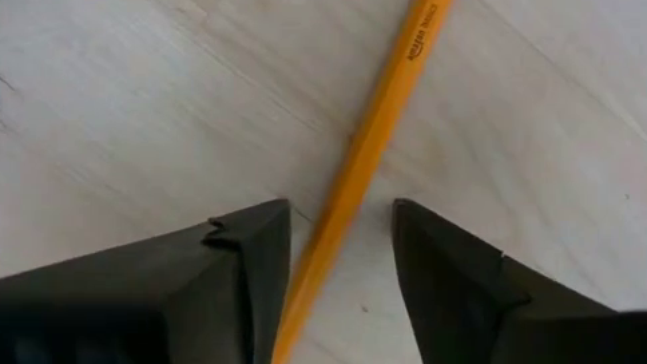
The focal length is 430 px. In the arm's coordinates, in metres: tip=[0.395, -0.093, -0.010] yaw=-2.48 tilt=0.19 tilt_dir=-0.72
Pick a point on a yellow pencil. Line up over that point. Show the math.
Yellow pencil: at (385, 125)
Where the gripper would land: (342, 225)
Gap right in the picture ≈ 0.009 m
Gap up in the picture ≈ 0.026 m
Picture right, in the arm's axes = (cos(yaw), sin(yaw)) = (cos(-2.48), sin(-2.48)) = (-0.789, -0.614)
Picture up, in the arm's axes = (-sin(yaw), cos(yaw)) = (0.614, -0.789)
Move = gap right * picture right + gap up * picture up = 0.009 * (-0.789, -0.614) + 0.026 * (0.614, -0.789) = (0.009, -0.026) m
New position = tip + move = (0.395, -0.093) + (0.009, -0.026) = (0.404, -0.119) m
Distance to move = sqrt(0.009^2 + (-0.026)^2) = 0.028 m
Lined up to begin with (within 0.02 m)? 0.028 >= 0.02, so no
